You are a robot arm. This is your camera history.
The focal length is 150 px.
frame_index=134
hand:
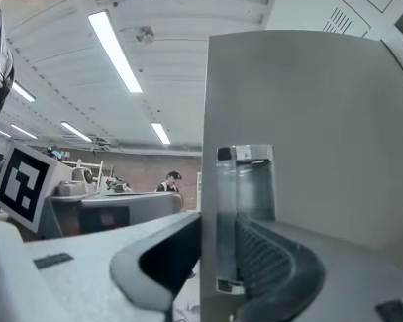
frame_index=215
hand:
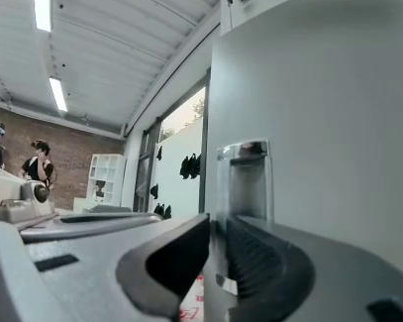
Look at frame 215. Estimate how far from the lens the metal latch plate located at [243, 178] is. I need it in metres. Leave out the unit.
0.108
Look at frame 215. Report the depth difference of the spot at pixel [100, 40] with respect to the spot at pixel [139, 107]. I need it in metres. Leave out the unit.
-1.544
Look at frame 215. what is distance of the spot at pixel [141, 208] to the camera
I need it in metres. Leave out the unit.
2.878
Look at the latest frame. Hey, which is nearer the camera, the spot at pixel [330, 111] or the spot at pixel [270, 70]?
spot at pixel [330, 111]
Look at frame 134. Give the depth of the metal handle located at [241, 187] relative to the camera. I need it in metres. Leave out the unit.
0.107
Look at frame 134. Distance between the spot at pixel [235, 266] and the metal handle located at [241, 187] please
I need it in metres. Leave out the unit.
0.063
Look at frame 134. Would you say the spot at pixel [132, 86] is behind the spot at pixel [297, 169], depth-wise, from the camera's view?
Yes.
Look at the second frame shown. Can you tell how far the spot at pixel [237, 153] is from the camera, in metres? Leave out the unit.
0.109
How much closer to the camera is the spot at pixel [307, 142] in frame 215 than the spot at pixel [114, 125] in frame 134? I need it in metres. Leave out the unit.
3.594
